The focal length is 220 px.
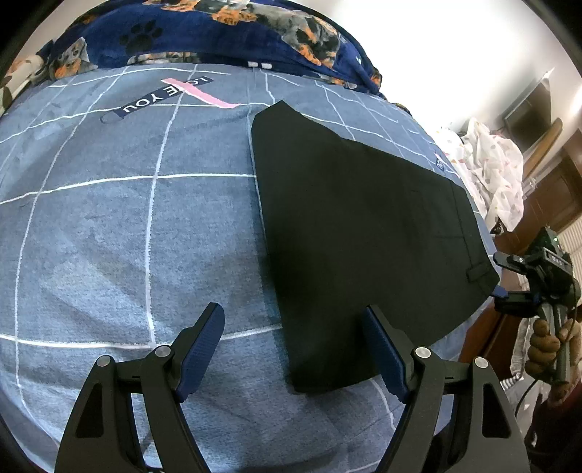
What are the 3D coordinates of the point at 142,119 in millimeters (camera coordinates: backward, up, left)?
(-167, 132, 156)

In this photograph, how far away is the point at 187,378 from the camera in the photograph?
65 millimetres

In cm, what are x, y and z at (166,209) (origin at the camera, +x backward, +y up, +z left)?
(-14.0, 2.6, 8.9)

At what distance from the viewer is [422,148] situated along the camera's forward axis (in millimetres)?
436

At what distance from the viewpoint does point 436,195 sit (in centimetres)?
22.8

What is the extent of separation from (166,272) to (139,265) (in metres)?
0.019

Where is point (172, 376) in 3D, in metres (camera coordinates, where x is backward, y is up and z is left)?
(-0.061, -0.047, 0.042)

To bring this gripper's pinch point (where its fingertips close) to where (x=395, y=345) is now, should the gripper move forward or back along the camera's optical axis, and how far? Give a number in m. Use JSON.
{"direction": "back", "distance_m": 0.056}

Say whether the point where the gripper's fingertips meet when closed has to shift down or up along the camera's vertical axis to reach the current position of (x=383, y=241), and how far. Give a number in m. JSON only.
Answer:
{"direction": "up", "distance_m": 0.038}

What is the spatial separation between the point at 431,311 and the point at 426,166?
364 mm

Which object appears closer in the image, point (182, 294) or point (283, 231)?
point (182, 294)

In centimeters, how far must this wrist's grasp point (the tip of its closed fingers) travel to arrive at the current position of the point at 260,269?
3.3

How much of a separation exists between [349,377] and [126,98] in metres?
0.353

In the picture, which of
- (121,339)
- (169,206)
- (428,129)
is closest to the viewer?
(121,339)

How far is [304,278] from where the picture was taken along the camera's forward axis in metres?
0.133

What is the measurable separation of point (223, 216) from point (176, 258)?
0.046 m

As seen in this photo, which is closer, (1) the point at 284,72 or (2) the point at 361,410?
(2) the point at 361,410

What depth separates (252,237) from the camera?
157mm

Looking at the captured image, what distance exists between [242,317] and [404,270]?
126mm

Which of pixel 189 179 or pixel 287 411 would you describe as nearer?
pixel 287 411

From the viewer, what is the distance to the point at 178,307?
0.116 metres

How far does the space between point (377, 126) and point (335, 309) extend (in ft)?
1.271

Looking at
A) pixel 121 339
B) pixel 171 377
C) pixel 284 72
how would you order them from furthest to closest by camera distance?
pixel 284 72 > pixel 121 339 > pixel 171 377

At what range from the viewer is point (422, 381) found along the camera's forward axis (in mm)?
53

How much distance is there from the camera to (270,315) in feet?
0.445

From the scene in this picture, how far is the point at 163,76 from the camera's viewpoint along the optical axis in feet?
0.690

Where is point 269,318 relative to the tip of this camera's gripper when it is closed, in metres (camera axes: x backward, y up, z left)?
(-0.004, -0.011, 0.014)
